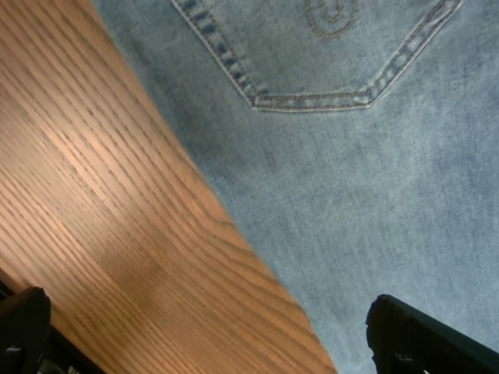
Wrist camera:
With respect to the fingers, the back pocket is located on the right.
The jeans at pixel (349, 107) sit 157 millimeters from the gripper's fingertips.
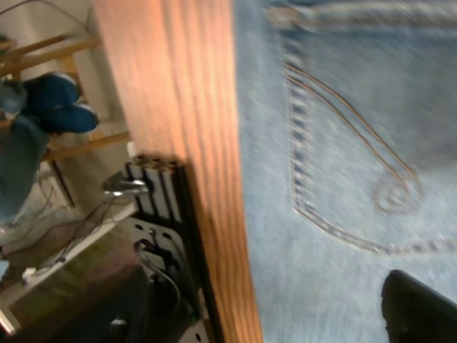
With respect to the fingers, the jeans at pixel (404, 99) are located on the right.
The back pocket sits 132 millimeters from the gripper's fingertips.
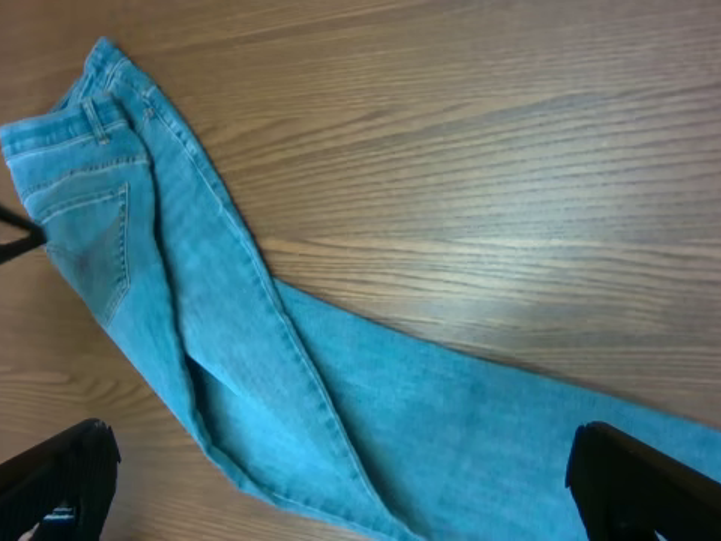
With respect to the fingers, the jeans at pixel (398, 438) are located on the right.
